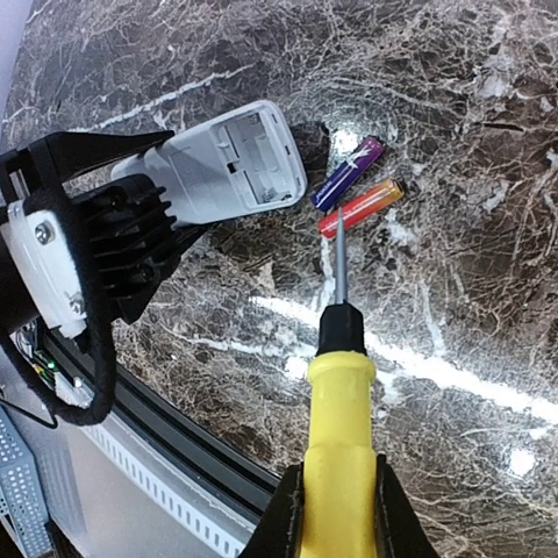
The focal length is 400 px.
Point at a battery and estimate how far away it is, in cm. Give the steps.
Position in the image: (370, 148)
Opposite edges: (316, 207), (378, 140)
Apparent span = √((378 − 316)² + (207 − 140)²) = 91 px
Physical span ≈ 4.3 cm
Depth = focal length × physical span ÷ apparent span = 400 × 4.3 ÷ 91 = 18.9 cm
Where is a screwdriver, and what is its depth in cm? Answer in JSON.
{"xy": [340, 470], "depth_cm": 7.9}
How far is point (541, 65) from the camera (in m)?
0.141
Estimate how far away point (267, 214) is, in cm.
21.3
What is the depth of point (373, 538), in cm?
7.2
